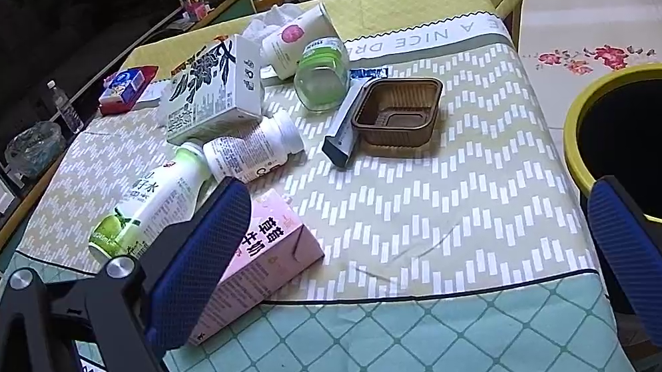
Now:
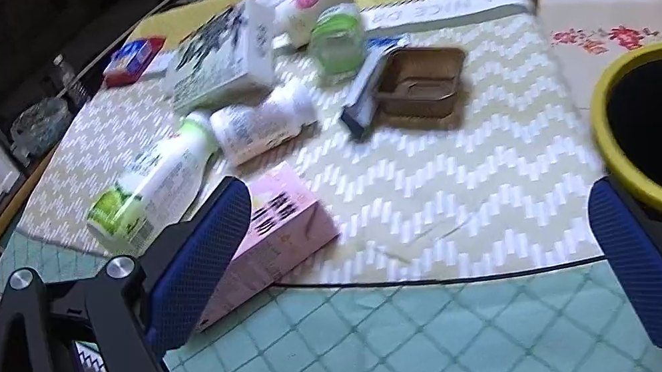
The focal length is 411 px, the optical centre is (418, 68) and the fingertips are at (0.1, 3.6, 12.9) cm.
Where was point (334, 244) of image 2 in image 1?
[318, 264]
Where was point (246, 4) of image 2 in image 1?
[233, 40]
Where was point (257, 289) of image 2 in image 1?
[248, 306]
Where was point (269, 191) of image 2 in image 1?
[258, 217]
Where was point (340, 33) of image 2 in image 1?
[324, 66]
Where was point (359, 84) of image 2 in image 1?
[342, 115]
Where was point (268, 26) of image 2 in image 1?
[255, 61]
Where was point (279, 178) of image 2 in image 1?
[267, 204]
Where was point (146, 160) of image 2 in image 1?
[144, 187]
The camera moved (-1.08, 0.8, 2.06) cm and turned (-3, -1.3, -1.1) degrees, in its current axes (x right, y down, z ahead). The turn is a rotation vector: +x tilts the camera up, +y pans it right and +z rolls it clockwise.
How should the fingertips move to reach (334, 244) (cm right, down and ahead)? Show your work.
Match in image 1: (318, 264)
Lens distortion: too large to triangulate
Depth by eye ≈ 23.6 cm
Right of the camera ≈ -5.3 cm
Down from the camera ≈ 11.0 cm
Offset = (right, down, depth) - fingertips = (-5.3, 11.0, 23.6) - (0.1, 3.6, 12.9) = (-5.4, 7.4, 10.7) cm
Between the fingers? no
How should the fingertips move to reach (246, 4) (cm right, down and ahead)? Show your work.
Match in image 1: (233, 40)
Lens distortion: too large to triangulate
Depth by eye ≈ 31.0 cm
Right of the camera ≈ -14.0 cm
Down from the camera ≈ -5.2 cm
Offset = (right, down, depth) - fingertips = (-14.0, -5.2, 31.0) - (0.1, 3.6, 12.9) = (-14.1, -8.8, 18.1) cm
Between the fingers? no
